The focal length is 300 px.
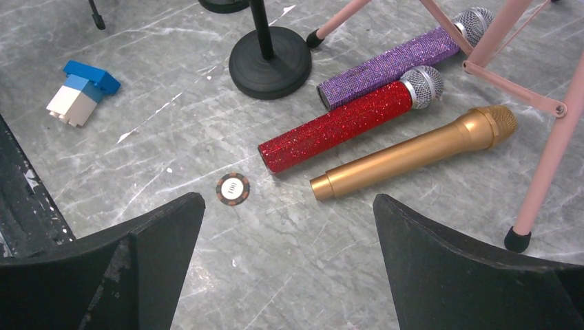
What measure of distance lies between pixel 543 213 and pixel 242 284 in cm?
33.6

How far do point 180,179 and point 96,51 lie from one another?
0.270m

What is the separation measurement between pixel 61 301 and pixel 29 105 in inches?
20.29

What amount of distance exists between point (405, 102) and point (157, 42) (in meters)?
0.375

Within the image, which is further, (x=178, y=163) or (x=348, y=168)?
(x=178, y=163)

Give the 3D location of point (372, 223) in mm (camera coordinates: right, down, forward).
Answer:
(83, 66, 333)

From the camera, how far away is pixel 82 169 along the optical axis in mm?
388

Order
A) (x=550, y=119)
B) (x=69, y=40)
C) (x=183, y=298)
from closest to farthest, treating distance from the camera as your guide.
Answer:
(x=183, y=298) → (x=550, y=119) → (x=69, y=40)

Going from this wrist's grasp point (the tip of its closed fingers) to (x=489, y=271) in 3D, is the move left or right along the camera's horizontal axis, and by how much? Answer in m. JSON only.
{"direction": "right", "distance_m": 0.045}

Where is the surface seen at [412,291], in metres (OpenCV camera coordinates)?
(0.039, 0.043, 0.101)

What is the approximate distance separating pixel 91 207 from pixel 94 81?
17.0 cm

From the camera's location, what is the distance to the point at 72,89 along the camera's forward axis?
0.395m

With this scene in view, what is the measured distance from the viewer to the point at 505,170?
0.341m

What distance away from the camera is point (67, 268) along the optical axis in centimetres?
6.4

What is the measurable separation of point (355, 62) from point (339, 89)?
79 mm

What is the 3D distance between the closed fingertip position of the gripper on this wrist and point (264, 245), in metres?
0.201

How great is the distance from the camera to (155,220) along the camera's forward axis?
0.104m

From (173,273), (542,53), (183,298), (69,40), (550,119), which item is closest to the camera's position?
(173,273)

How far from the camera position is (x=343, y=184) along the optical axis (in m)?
0.324

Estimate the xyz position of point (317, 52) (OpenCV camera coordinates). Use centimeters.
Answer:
(2.9, -15.7, 42.2)

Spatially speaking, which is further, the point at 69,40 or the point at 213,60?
the point at 69,40

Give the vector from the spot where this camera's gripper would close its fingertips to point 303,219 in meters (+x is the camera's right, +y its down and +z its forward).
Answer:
(0.013, 0.045, 0.191)

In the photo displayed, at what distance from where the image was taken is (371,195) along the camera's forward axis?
344 mm

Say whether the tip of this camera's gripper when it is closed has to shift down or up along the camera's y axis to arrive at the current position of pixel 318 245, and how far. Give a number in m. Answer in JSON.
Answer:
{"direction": "down", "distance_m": 0.072}

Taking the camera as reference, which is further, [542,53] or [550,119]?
[542,53]

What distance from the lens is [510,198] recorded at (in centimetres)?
33.0

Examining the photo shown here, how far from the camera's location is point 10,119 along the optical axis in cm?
42.6
